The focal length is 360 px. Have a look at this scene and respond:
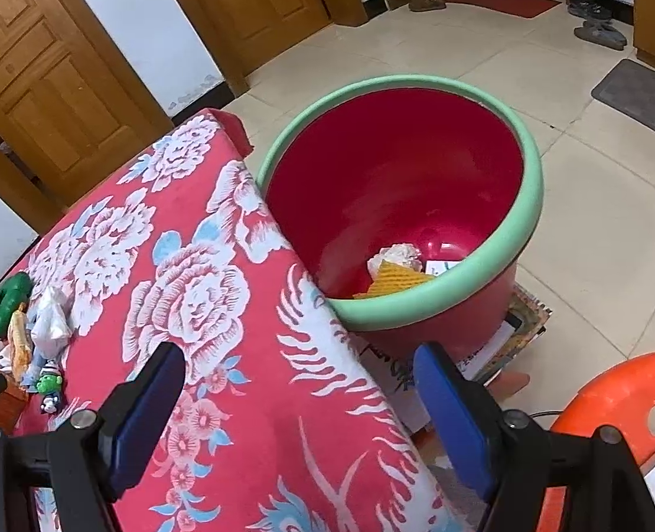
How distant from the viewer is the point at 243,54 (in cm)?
184.4

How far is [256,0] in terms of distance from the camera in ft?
5.53

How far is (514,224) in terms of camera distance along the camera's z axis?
19.2cm

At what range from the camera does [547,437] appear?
0.07 meters

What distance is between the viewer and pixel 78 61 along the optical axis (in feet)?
4.36

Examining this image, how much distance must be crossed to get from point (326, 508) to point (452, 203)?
376mm

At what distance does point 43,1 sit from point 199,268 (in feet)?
6.53

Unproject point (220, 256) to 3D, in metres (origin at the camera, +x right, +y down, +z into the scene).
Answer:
(-0.076, -0.006, 0.252)

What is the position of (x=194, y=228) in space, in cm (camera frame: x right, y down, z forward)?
(-11.0, -3.1, 28.4)

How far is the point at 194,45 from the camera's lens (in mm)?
1478

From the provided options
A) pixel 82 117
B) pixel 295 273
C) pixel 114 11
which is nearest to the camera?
pixel 295 273

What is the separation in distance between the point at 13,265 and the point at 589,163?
266.6 centimetres

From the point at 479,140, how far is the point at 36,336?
43.8cm

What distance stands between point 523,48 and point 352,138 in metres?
1.45

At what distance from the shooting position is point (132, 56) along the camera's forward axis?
1336 millimetres

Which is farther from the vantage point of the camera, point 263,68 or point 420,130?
point 263,68

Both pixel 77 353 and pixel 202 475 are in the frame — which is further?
pixel 77 353

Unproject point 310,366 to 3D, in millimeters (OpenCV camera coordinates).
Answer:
(-8, 52, 181)

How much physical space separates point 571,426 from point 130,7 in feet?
6.41

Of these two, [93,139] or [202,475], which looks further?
[93,139]

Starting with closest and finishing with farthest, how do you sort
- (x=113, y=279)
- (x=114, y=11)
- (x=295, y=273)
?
(x=295, y=273)
(x=113, y=279)
(x=114, y=11)

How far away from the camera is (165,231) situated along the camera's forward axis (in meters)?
0.30

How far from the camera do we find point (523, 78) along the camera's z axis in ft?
3.60
